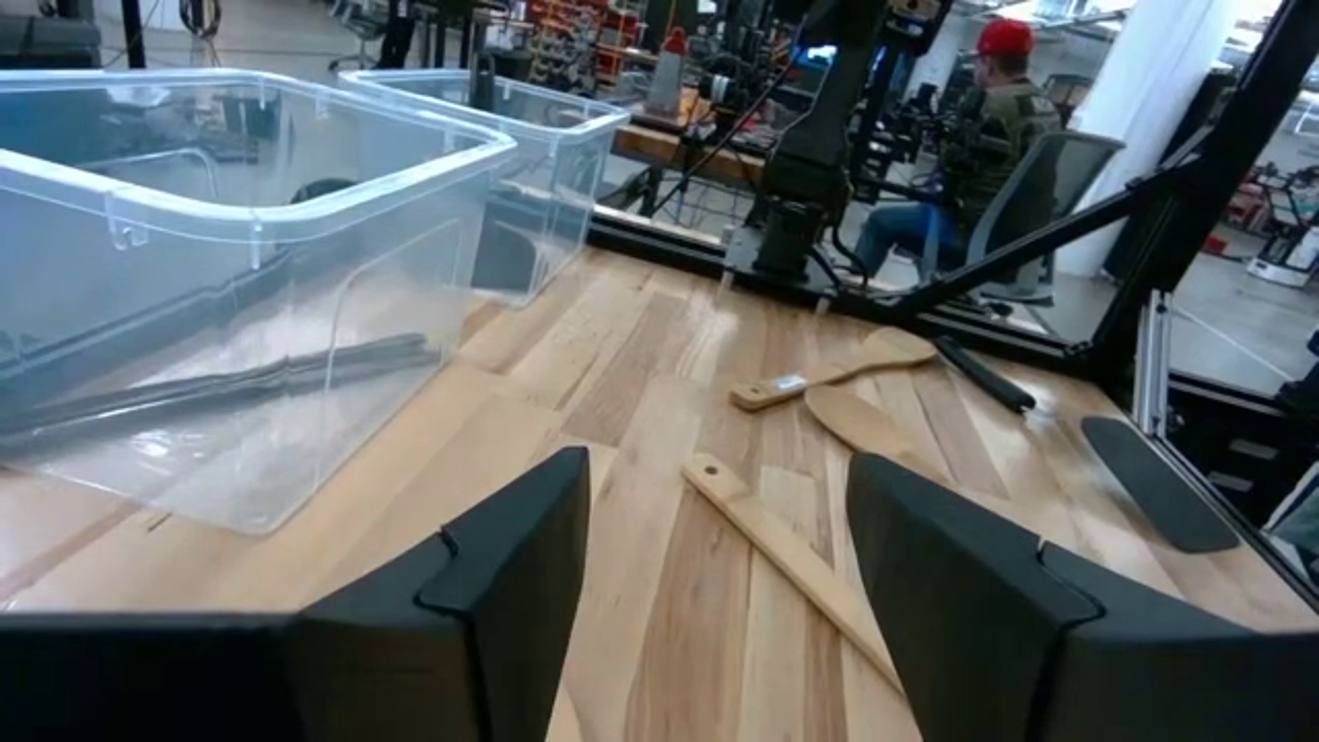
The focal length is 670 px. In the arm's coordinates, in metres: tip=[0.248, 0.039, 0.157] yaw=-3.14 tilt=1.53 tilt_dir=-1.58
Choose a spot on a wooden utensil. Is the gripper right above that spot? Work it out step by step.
Wooden utensil: at (707, 473)
Where the gripper would land: below the picture
Offset right in the picture ≈ 0.049 m
Offset up in the picture ≈ 0.276 m
Picture right, in the arm's axes = (cos(yaw), sin(yaw)) = (cos(-3.14), sin(-3.14)) = (-1.000, -0.002)
Picture up, in the arm's axes = (-sin(yaw), cos(yaw)) = (0.002, -1.000)
Move = offset right × picture right + offset up × picture up = 0.049 × (-1.000, -0.002) + 0.276 × (0.002, -1.000) = (-0.048, -0.276) m
New position = tip + move = (0.248, 0.039) + (-0.048, -0.276) = (0.200, -0.237) m
Distance to move = √((-0.048)² + (-0.276)²) = 0.280 m
Lined up (within 0.02 m)? 0.280 ≥ 0.02, so no
